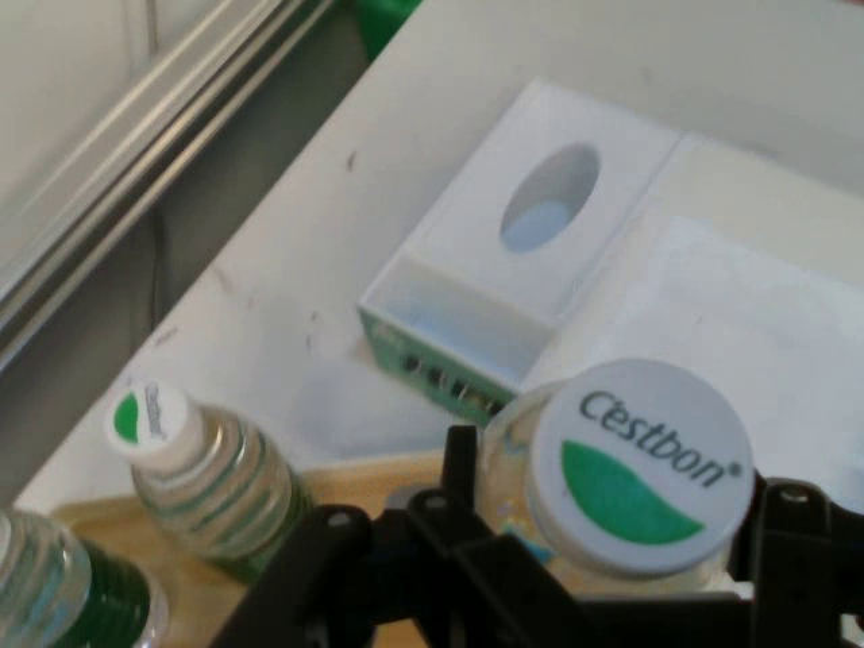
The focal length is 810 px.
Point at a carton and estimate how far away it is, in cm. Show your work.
Pixel: (540, 257)
Opposite edges: (412, 385), (598, 102)
Size in the image = sqrt((598 - 412)^2 + (385 - 102)^2) = 339 px
Real size ≈ 20.9 cm
Depth = focal length * real size / size in the image = 810 * 20.9 / 339 = 49.9 cm
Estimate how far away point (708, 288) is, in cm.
51.7
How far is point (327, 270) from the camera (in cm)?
56.6
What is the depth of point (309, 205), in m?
0.597
